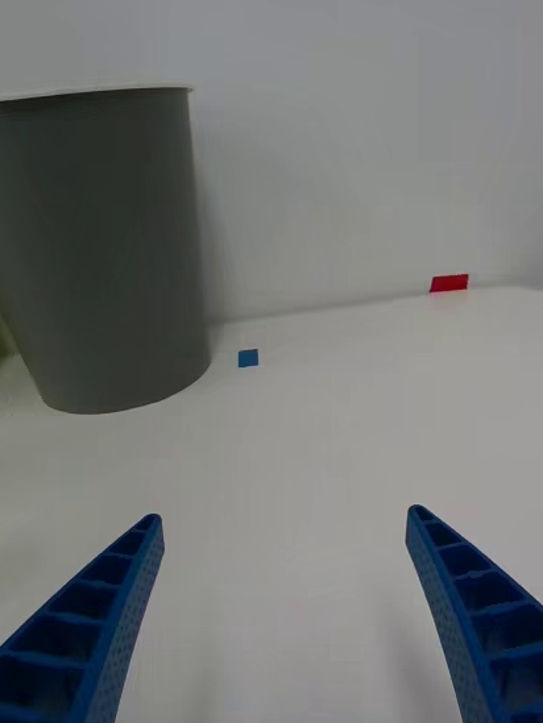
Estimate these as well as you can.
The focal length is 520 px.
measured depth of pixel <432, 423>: 14.0 in
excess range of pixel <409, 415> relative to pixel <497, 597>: 10.0 in
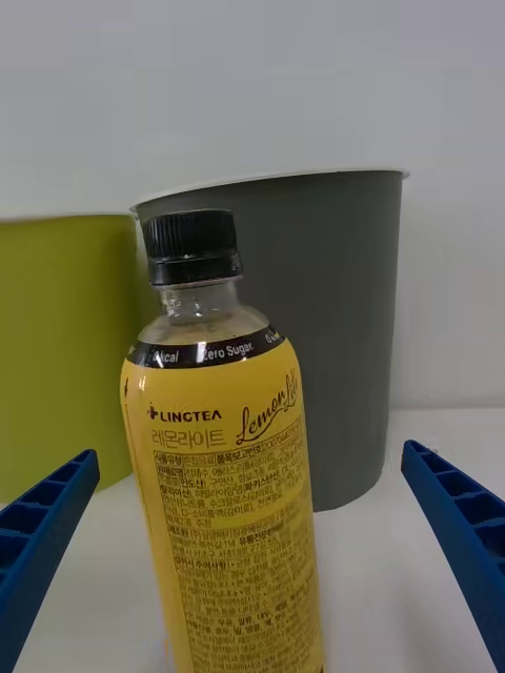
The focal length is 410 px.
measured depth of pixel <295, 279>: 9.6 in
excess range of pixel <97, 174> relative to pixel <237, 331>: 11.8 in
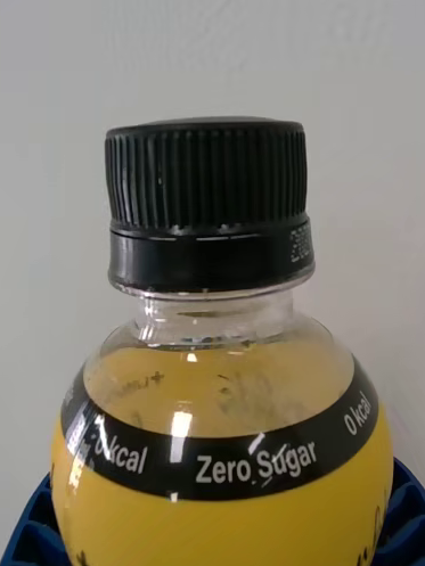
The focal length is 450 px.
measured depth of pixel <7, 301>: 8.6 in
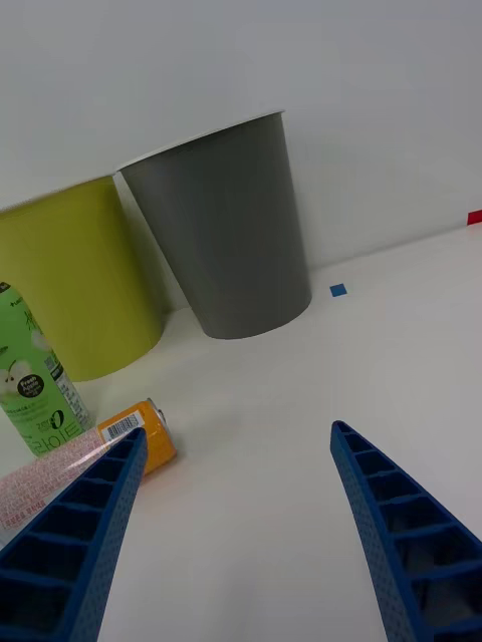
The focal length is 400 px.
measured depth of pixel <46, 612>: 3.4 in
